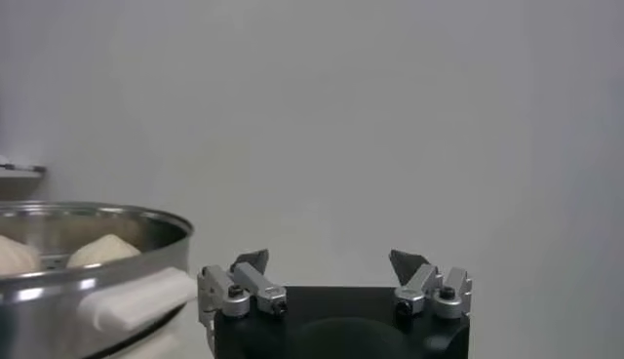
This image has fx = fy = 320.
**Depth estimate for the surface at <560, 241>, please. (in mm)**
about 444 millimeters

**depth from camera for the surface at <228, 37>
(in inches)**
about 25.8 inches

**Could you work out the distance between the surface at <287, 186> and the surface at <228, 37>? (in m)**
about 0.333 meters

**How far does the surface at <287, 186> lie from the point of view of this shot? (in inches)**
about 24.0 inches

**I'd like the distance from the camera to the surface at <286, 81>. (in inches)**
about 23.9 inches

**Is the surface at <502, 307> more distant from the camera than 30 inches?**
no

